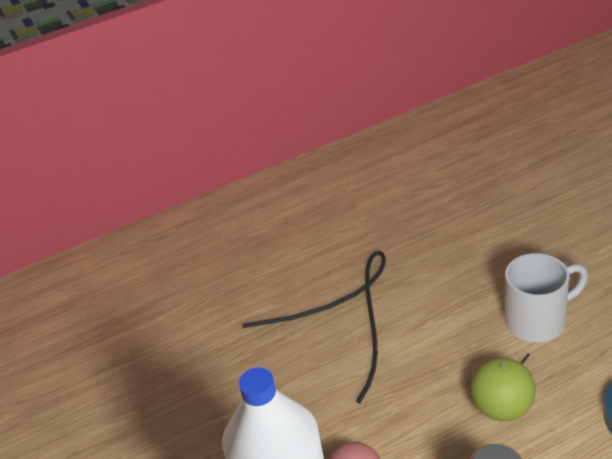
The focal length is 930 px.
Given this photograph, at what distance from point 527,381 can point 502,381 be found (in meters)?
0.030

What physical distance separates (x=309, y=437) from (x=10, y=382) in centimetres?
58.7

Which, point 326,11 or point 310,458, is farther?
point 326,11

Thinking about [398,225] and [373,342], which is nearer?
[373,342]

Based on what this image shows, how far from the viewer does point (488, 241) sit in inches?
52.87

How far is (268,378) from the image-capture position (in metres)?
0.793

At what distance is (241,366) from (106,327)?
21.8 centimetres

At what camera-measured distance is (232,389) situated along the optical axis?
1195mm

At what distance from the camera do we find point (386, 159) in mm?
1521

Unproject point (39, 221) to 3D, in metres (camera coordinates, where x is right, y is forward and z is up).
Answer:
(-0.401, 1.401, 0.012)

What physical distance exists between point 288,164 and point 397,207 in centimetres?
21.9

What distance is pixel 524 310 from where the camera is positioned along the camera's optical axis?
1.159 m

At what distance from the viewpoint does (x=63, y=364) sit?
1.266 m

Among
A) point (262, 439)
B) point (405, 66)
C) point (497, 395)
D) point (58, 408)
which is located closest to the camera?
point (262, 439)

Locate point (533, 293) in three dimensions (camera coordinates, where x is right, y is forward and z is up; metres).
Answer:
(0.302, 1.236, -0.085)

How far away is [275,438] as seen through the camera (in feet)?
2.637

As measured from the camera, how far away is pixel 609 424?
42.09 inches

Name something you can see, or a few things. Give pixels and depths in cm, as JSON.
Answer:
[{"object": "mug", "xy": [539, 309], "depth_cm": 115.0}]
